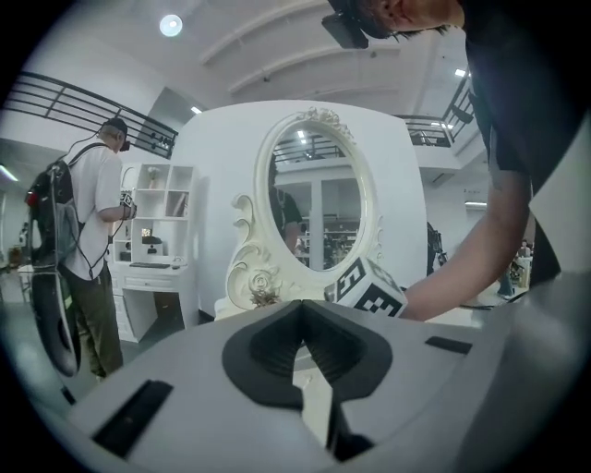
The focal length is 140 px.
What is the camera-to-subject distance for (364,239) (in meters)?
0.575

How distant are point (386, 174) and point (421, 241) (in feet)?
1.627

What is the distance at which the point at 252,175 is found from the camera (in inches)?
13.74

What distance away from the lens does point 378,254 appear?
1.956 ft

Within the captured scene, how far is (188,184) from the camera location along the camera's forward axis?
1.350 metres

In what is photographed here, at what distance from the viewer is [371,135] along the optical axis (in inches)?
32.10

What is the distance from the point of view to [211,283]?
1.436 metres

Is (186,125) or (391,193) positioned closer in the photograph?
(391,193)

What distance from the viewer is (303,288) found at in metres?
0.426

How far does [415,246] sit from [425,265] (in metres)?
0.161

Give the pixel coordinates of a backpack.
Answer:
(54,217)

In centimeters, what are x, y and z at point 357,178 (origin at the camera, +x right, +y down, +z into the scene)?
(29.2, -27.7, 62.1)

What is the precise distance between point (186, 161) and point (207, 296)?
1.883 metres

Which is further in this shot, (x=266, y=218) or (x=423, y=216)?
(x=423, y=216)

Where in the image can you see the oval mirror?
(318, 200)

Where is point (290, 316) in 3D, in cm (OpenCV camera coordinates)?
(-0.5, 5.6, 8.9)

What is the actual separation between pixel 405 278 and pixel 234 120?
8.003 ft

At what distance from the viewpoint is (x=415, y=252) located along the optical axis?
727mm

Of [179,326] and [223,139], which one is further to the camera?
[223,139]
